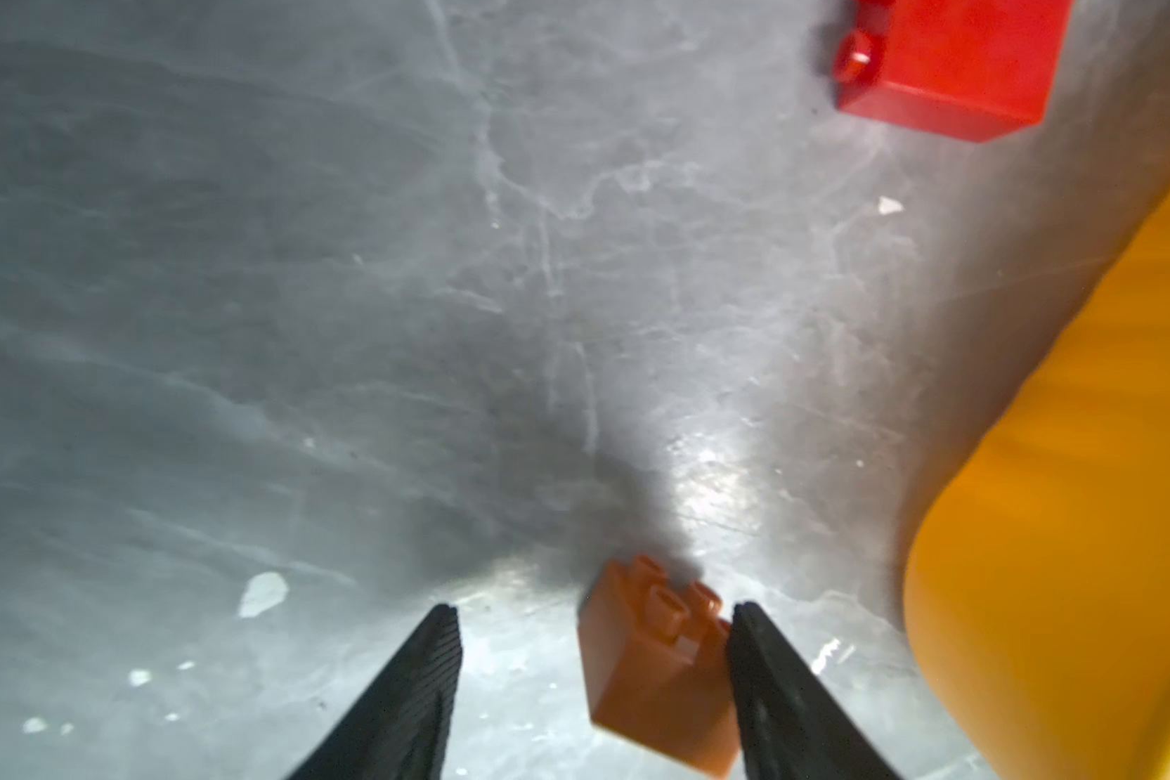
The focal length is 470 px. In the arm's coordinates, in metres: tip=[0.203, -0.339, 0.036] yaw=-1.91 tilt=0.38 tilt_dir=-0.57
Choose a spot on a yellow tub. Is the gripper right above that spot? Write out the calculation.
Yellow tub: at (1105, 564)
Going straight down, the gripper lands at: (588, 566)
Error right in the picture: about 0.085 m
Error up in the picture: about 0.020 m
Picture right, in the arm's axes = (cos(yaw), sin(yaw)) = (cos(-1.91), sin(-1.91)) = (-0.333, -0.943)
Picture up, in the arm's axes = (-sin(yaw), cos(yaw)) = (0.943, -0.333)
Move = error right * picture right + error up * picture up = 0.085 * (-0.333, -0.943) + 0.020 * (0.943, -0.333) = (-0.009, -0.087) m
Target = tip + move = (0.203, -0.339) + (-0.009, -0.087) = (0.194, -0.426) m
Distance to move = sqrt((-0.009)^2 + (-0.087)^2) = 0.087 m
Lined up (within 0.02 m)? 0.087 >= 0.02, so no
